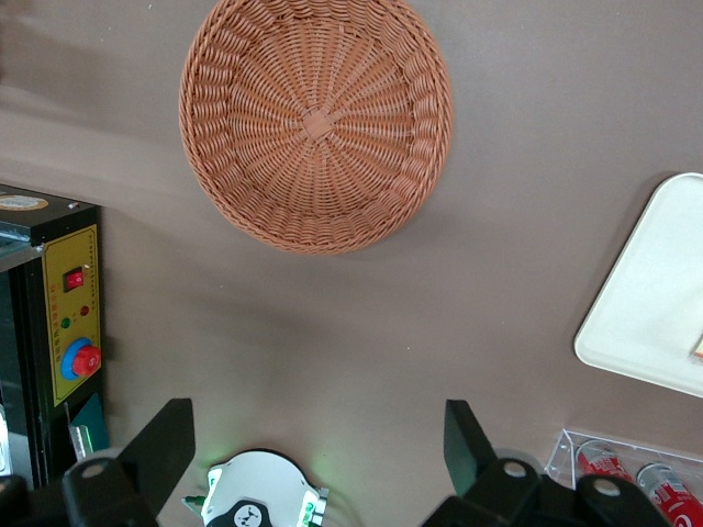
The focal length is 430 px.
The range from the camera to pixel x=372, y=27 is 45cm.
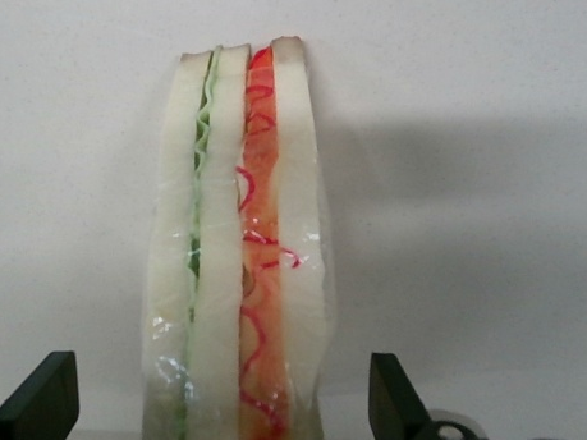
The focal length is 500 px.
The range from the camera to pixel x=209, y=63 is 18cm.
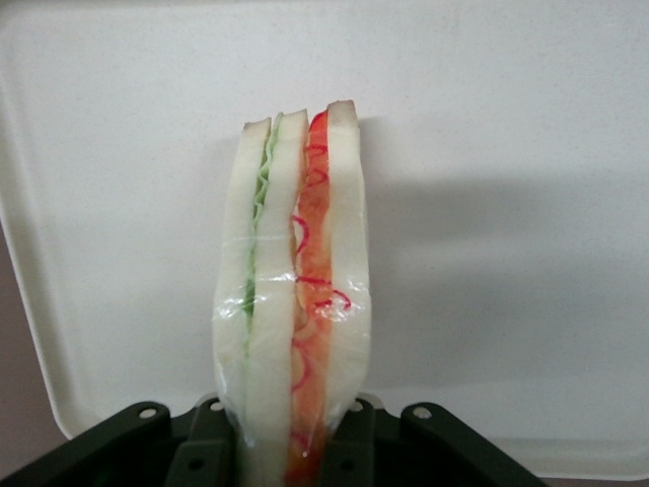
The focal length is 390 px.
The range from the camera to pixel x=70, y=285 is 23cm.
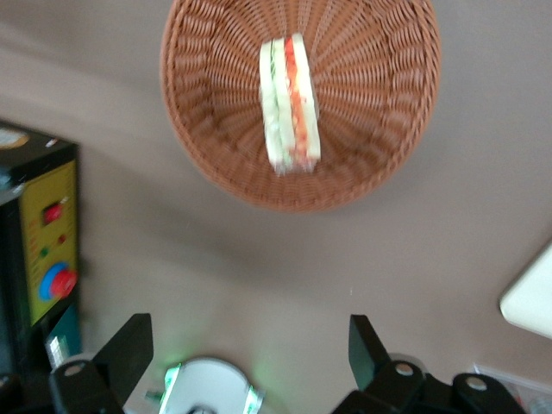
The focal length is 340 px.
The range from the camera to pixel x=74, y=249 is 54cm.
